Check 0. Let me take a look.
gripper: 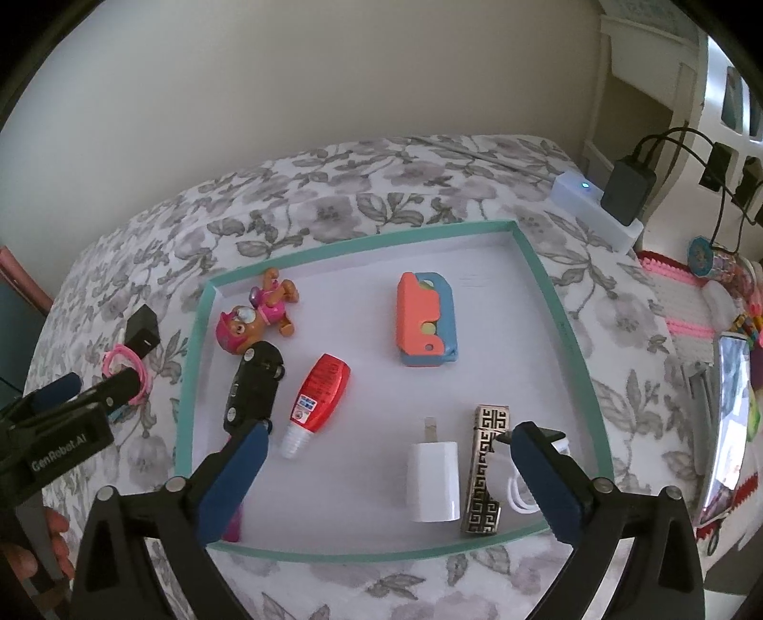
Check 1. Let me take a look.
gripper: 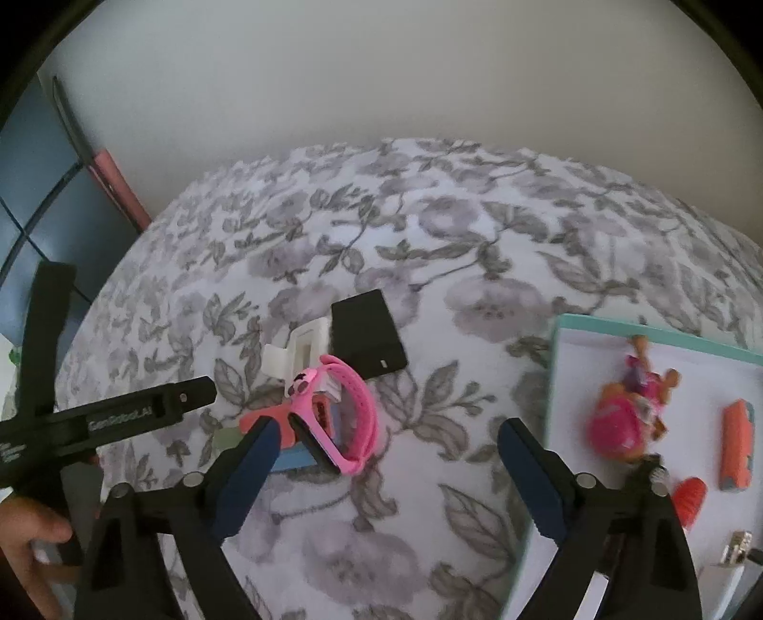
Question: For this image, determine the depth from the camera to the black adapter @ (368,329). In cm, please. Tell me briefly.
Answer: The depth at the black adapter @ (368,329) is 18.1 cm.

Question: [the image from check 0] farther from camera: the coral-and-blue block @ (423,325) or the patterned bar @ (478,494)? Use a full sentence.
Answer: Between the coral-and-blue block @ (423,325) and the patterned bar @ (478,494), the one lying at greater depth is the coral-and-blue block.

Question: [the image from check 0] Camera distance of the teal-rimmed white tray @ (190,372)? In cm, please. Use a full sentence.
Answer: The image puts the teal-rimmed white tray @ (190,372) at a depth of 20.2 cm.

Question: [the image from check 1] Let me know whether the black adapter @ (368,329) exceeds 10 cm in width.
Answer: No.

